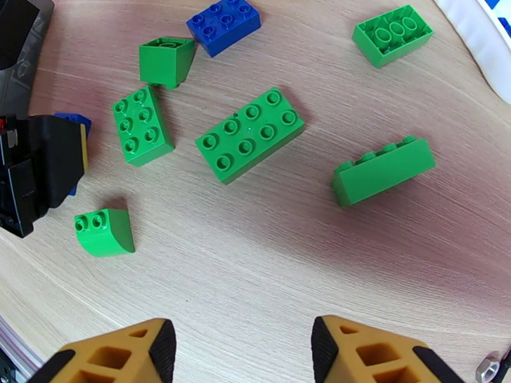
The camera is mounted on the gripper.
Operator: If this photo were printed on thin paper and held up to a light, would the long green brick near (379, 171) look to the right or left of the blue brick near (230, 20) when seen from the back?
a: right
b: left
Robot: b
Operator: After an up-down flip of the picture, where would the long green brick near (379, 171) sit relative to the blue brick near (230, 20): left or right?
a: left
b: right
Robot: b
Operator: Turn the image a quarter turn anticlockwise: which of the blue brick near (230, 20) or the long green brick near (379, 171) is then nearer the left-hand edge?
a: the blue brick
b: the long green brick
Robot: a
